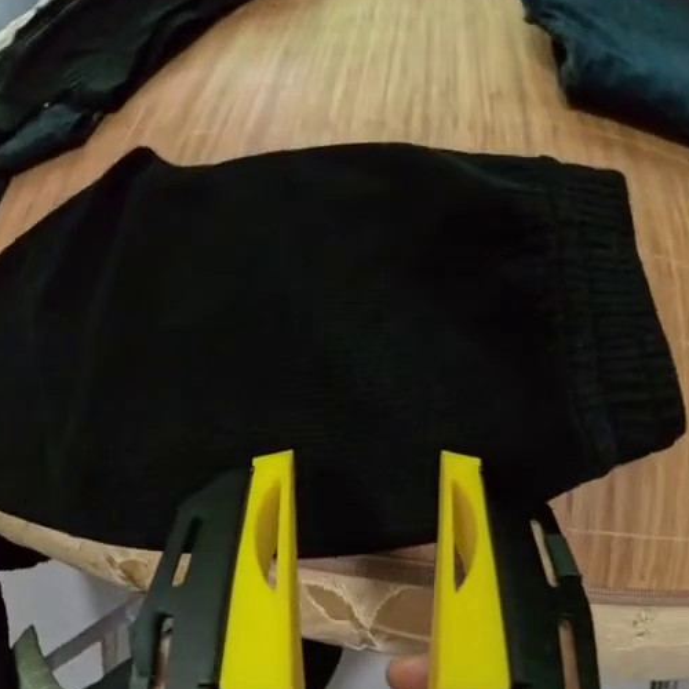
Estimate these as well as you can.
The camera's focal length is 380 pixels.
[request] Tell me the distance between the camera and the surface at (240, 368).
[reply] Roughly 28.2 cm from the viewpoint.
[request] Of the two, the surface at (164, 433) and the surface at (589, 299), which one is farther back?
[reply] The surface at (164, 433) is the farther one.
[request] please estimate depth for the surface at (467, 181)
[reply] Close to 27.4 cm.
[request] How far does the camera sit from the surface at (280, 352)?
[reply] 27.9 cm or so.
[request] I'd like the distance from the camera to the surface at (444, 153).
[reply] It's roughly 30.6 cm from the lens.
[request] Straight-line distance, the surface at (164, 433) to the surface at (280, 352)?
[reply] Somewhere around 11.2 cm.
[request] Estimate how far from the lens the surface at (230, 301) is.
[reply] 30.6 cm.
